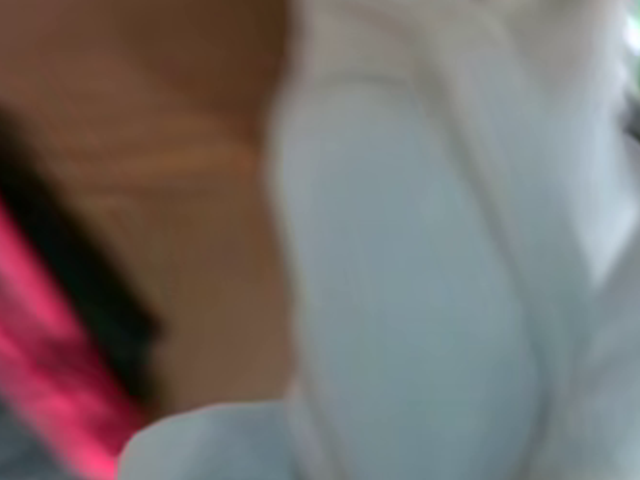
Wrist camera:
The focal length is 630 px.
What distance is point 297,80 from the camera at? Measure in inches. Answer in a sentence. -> The distance between the lens and point 297,80 is 11.5 inches.
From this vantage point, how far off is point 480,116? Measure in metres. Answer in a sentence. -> The range from the camera to point 480,116 is 0.236 metres.
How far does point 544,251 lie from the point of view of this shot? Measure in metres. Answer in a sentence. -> Point 544,251 is at a depth of 0.234 metres.
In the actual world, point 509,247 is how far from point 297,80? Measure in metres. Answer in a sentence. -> Going straight from point 509,247 to point 297,80 covers 0.128 metres.
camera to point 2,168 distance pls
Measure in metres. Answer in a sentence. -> In camera coordinates, point 2,168 has a depth of 0.309 metres.
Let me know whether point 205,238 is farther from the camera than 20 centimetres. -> yes
